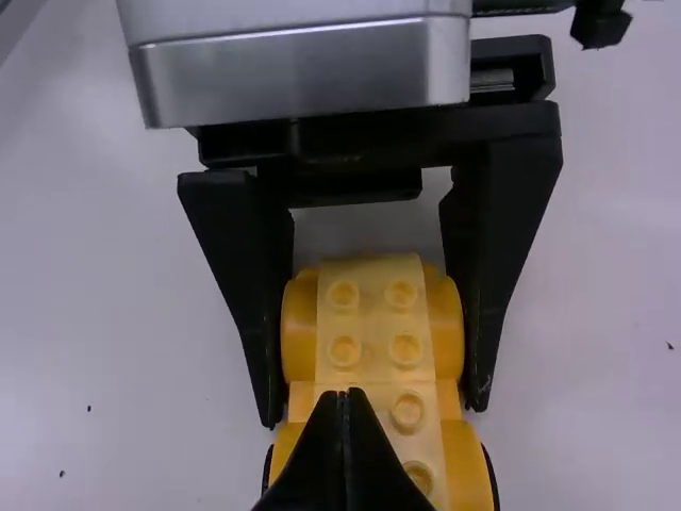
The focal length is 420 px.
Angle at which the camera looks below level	59°
